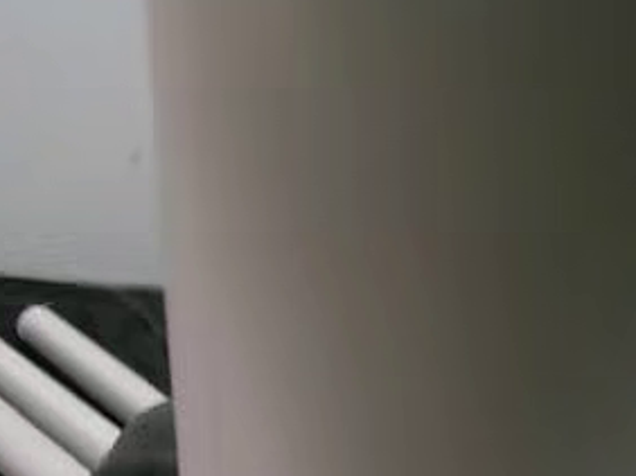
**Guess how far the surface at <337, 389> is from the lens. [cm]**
Estimated at 5.2 cm.

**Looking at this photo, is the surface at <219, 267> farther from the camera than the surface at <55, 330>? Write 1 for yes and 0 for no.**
0

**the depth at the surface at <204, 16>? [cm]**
The surface at <204, 16> sits about 4.9 cm away.

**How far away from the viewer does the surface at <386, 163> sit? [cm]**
Roughly 4.5 cm.

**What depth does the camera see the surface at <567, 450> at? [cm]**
The surface at <567, 450> sits about 5.1 cm away.

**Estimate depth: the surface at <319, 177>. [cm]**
4.7 cm.

